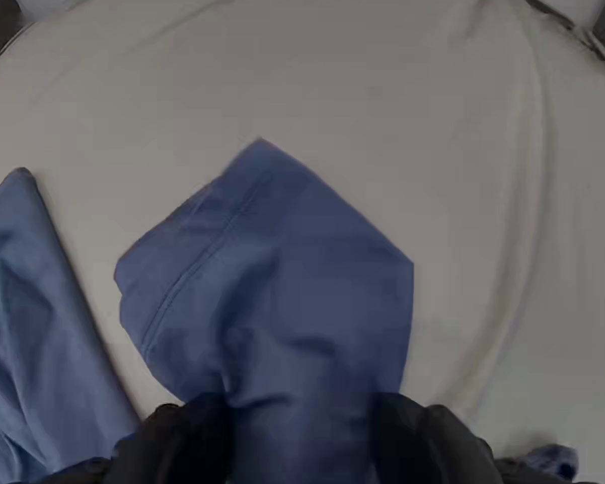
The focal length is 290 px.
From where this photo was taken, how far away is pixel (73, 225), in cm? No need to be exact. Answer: 13 cm
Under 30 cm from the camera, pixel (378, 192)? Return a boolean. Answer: True
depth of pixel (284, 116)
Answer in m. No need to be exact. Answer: 0.15 m
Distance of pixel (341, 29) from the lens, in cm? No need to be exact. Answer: 21 cm
